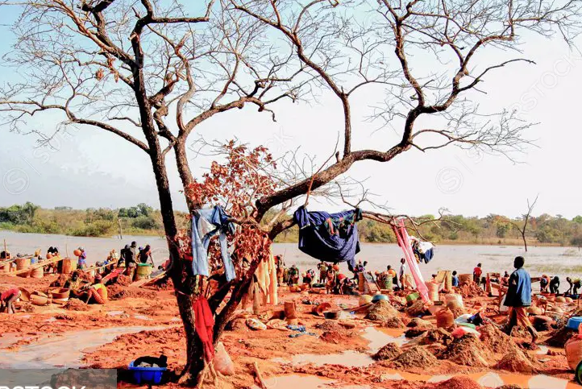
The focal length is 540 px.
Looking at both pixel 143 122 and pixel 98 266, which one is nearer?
pixel 143 122

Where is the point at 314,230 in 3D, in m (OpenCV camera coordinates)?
(0.31, 0.48, 7.09)

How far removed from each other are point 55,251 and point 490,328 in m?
19.1

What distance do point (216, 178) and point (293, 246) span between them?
41475 mm

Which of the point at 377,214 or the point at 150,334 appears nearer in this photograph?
the point at 377,214

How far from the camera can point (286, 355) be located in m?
9.93

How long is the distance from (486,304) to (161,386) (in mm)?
12738

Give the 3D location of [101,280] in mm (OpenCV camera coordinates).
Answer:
(-5941, 2719, 16871)

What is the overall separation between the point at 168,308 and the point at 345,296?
670cm

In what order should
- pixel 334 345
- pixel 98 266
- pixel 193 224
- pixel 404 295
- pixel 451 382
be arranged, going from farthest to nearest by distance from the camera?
pixel 98 266 → pixel 404 295 → pixel 334 345 → pixel 451 382 → pixel 193 224

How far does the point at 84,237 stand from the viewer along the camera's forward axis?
56221 mm

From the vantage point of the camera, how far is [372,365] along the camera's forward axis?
374 inches

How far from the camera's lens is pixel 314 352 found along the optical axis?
10366mm

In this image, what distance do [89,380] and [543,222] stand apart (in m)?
57.6

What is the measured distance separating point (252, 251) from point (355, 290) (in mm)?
13569

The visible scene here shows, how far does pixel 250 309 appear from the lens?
13368 mm

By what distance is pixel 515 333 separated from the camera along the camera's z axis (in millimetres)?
11344

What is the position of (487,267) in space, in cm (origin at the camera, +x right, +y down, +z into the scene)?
(1214, 455, 3319)

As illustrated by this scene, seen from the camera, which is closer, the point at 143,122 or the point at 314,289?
the point at 143,122

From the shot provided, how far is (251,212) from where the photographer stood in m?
7.01

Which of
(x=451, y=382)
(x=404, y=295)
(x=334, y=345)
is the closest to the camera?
(x=451, y=382)

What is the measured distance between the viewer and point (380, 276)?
21647mm

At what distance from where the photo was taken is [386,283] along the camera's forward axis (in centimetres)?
2092
